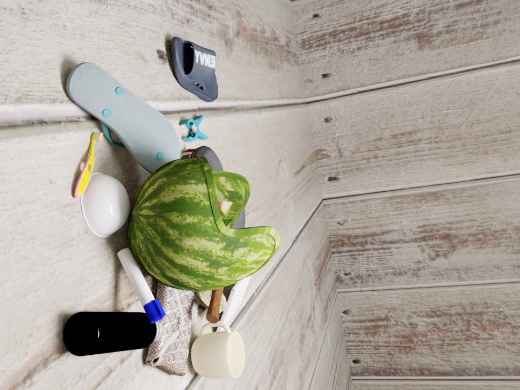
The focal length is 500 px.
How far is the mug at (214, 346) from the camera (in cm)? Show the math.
Edge pixels: (219, 320), (219, 378)
Real span across the line of sight ≈ 12.5 cm
Apparent span = 378 − 320 = 58 px
Distance = focal length × real span / apparent span = 500 × 12.5 / 58 = 107.8 cm
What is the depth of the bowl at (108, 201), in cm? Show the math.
Edge pixels: (102, 173), (102, 238)
Real span across the line of sight ≈ 10.8 cm
Apparent span = 238 − 173 = 65 px
Distance = focal length × real span / apparent span = 500 × 10.8 / 65 = 83.1 cm
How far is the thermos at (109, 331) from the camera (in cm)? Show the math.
Edge pixels: (62, 334), (157, 334)
Real span across the line of sight ≈ 15.2 cm
Apparent span = 157 − 62 = 95 px
Distance = focal length × real span / apparent span = 500 × 15.2 / 95 = 80.0 cm
